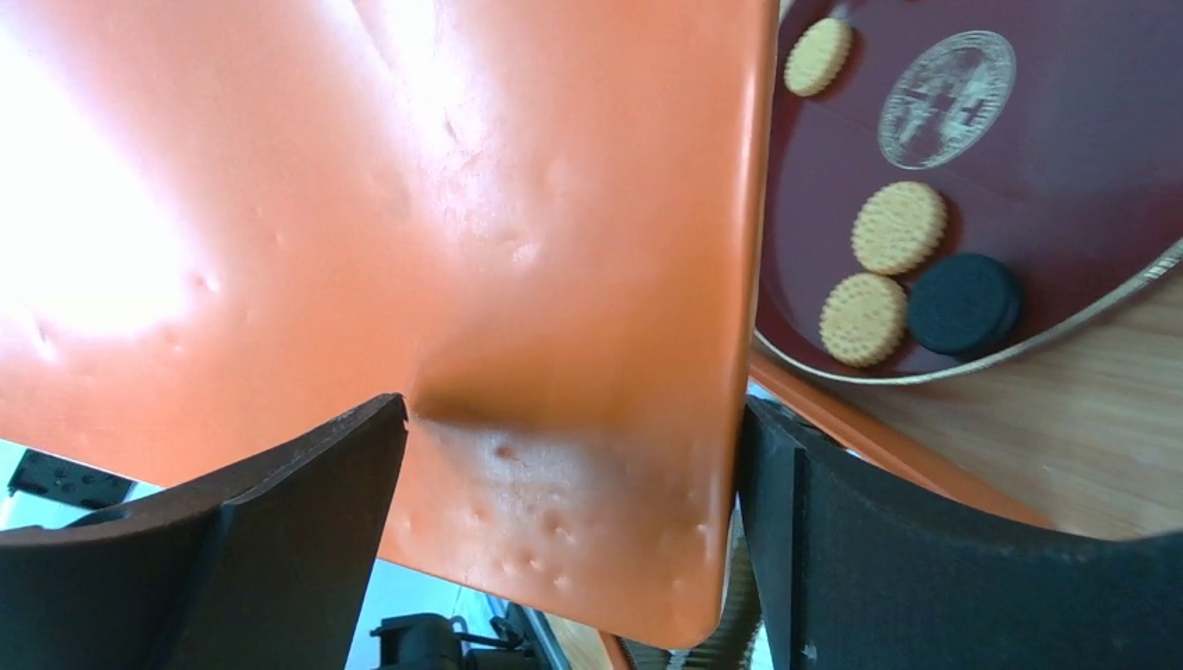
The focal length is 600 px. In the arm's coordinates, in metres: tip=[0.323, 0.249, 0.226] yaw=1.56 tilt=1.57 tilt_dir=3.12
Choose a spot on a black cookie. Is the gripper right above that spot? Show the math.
Black cookie: at (967, 293)
Going straight down, the gripper lands at: (562, 410)
Error right in the image ≈ 0.030 m
Error up in the image ≈ 0.094 m
Image right, in the arm's axes = (cos(yaw), sin(yaw)) = (cos(1.56), sin(1.56)) = (0.011, 1.000)
Image up, in the arm's axes = (-sin(yaw), cos(yaw)) = (-1.000, 0.011)
Move = error right * image right + error up * image up = 0.030 * (0.011, 1.000) + 0.094 * (-1.000, 0.011) = (-0.094, 0.031) m
New position = tip + move = (0.323, 0.249) + (-0.094, 0.031) = (0.229, 0.280) m
Distance to move = sqrt((-0.094)^2 + 0.031^2) = 0.099 m
Lined up (within 0.02 m)? 0.099 >= 0.02, so no
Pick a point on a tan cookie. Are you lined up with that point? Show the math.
Tan cookie: at (897, 233)
Going straight down, the gripper lands at: (562, 410)
Error right in the image ≈ 0.016 m
Error up in the image ≈ 0.146 m
Image right, in the arm's axes = (cos(yaw), sin(yaw)) = (cos(1.56), sin(1.56)) = (0.011, 1.000)
Image up, in the arm's axes = (-sin(yaw), cos(yaw)) = (-1.000, 0.011)
Move = error right * image right + error up * image up = 0.016 * (0.011, 1.000) + 0.146 * (-1.000, 0.011) = (-0.146, 0.018) m
New position = tip + move = (0.323, 0.249) + (-0.146, 0.018) = (0.177, 0.267) m
Distance to move = sqrt((-0.146)^2 + 0.018^2) = 0.147 m
Lined up (within 0.02 m)? 0.147 >= 0.02, so no
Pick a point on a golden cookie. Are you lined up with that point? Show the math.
Golden cookie: at (819, 52)
Going straight down, the gripper lands at: (562, 410)
Error right in the image ≈ 0.031 m
Error up in the image ≈ 0.302 m
Image right, in the arm's axes = (cos(yaw), sin(yaw)) = (cos(1.56), sin(1.56)) = (0.011, 1.000)
Image up, in the arm's axes = (-sin(yaw), cos(yaw)) = (-1.000, 0.011)
Move = error right * image right + error up * image up = 0.031 * (0.011, 1.000) + 0.302 * (-1.000, 0.011) = (-0.302, 0.034) m
New position = tip + move = (0.323, 0.249) + (-0.302, 0.034) = (0.021, 0.283) m
Distance to move = sqrt((-0.302)^2 + 0.034^2) = 0.304 m
Lined up (within 0.02 m)? 0.304 >= 0.02, so no
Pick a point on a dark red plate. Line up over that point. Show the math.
Dark red plate: at (999, 101)
Going straight down, the gripper lands at: (562, 410)
Error right in the image ≈ 0.081 m
Error up in the image ≈ 0.176 m
Image right, in the arm's axes = (cos(yaw), sin(yaw)) = (cos(1.56), sin(1.56)) = (0.011, 1.000)
Image up, in the arm's axes = (-sin(yaw), cos(yaw)) = (-1.000, 0.011)
Move = error right * image right + error up * image up = 0.081 * (0.011, 1.000) + 0.176 * (-1.000, 0.011) = (-0.175, 0.083) m
New position = tip + move = (0.323, 0.249) + (-0.175, 0.083) = (0.148, 0.332) m
Distance to move = sqrt((-0.175)^2 + 0.083^2) = 0.194 m
Already lined up (within 0.02 m)? 0.194 >= 0.02, so no
